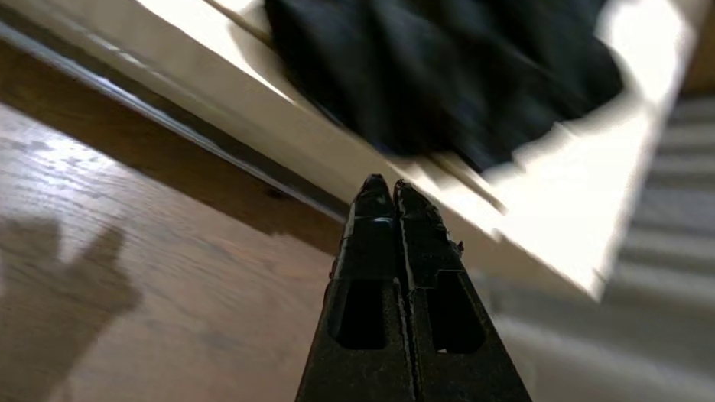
Looking through the camera, the crumpled black umbrella at (450, 47) is about 0.22 m away.
The picture puts the spot at (537, 21) at a depth of 0.22 m.
Measured from the camera, the spot at (258, 20) is 0.26 m away.
In this image, the depth of the spot at (271, 0) is roughly 0.22 m.
From the camera's viewpoint, the closer of the spot at (501, 26) and the spot at (243, 66) is the spot at (501, 26).
Measured from the camera, the spot at (638, 56) is 0.42 m away.
The spot at (513, 123) is at a depth of 0.25 m.
The actual distance between the spot at (638, 56) and the crumpled black umbrella at (450, 47) is close to 0.28 m.
